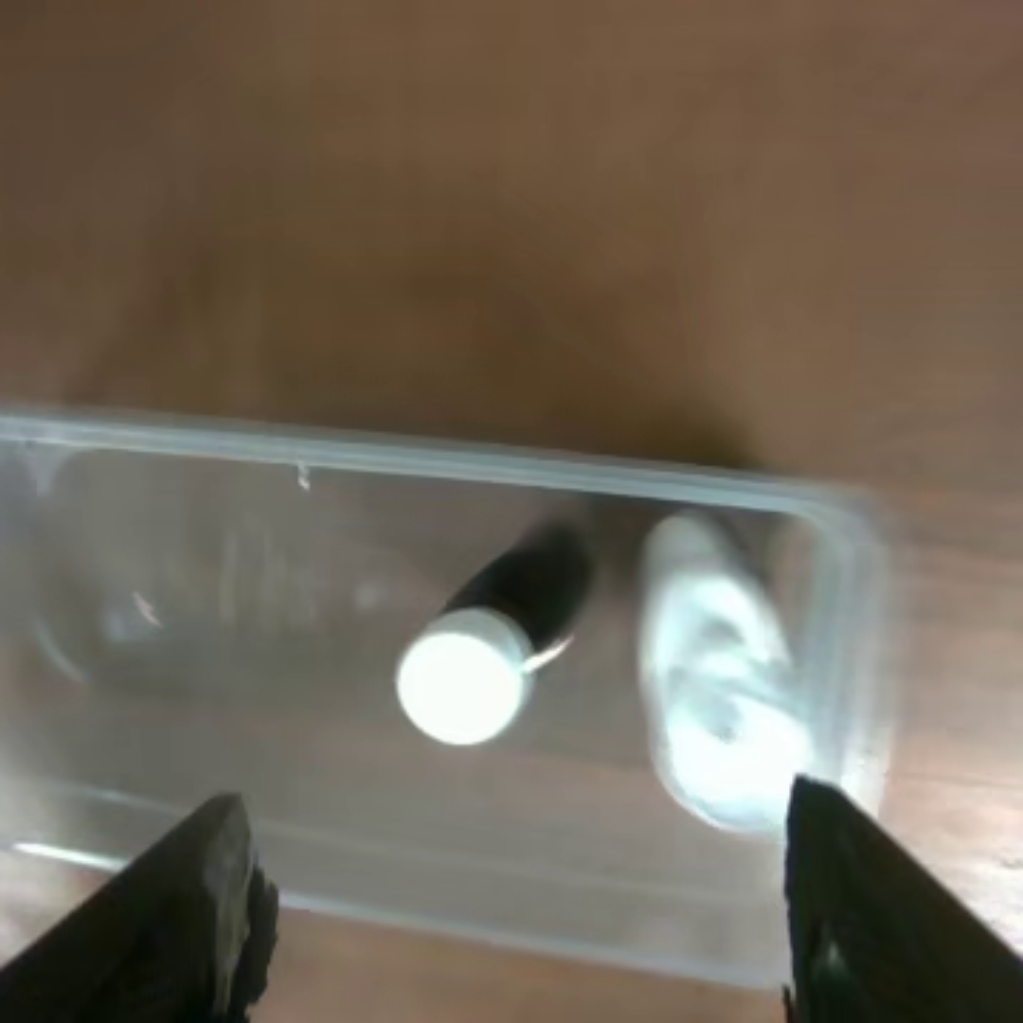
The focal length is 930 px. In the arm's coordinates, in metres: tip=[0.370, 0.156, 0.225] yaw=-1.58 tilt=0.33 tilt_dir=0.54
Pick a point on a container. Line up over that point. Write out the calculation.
Container: at (129, 595)
Where the gripper would land: (609, 509)
Error right in the picture ~ -0.193 m
Error up in the picture ~ -0.042 m
Picture right, in the arm's axes = (cos(yaw), sin(yaw)) = (cos(-1.58), sin(-1.58)) = (-0.009, -1.000)
Picture up, in the arm's axes = (-sin(yaw), cos(yaw)) = (1.000, -0.009)
Move = error right * picture right + error up * picture up = -0.193 * (-0.009, -1.000) + (-0.042) * (1.000, -0.009) = (-0.040, 0.193) m
New position = tip + move = (0.370, 0.156) + (-0.040, 0.193) = (0.330, 0.349) m
Distance to move = sqrt((-0.040)**2 + 0.193**2) = 0.197 m
Already lined up (within 0.02 m)? 0.197 >= 0.02, so no
